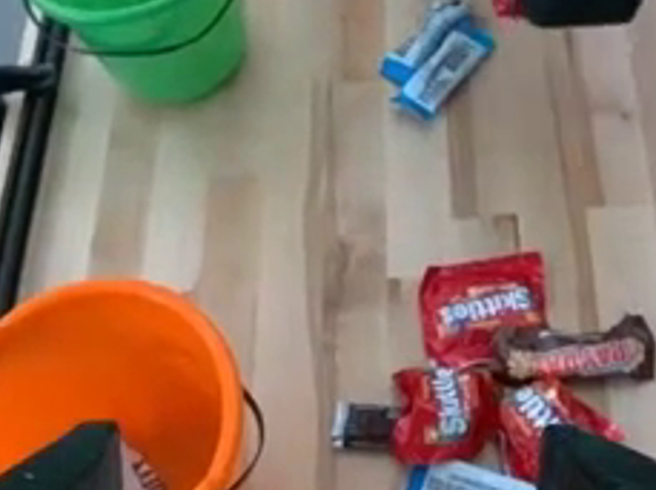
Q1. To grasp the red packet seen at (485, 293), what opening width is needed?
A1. 7.7 cm

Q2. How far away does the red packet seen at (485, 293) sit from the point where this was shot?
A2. 59.6 cm

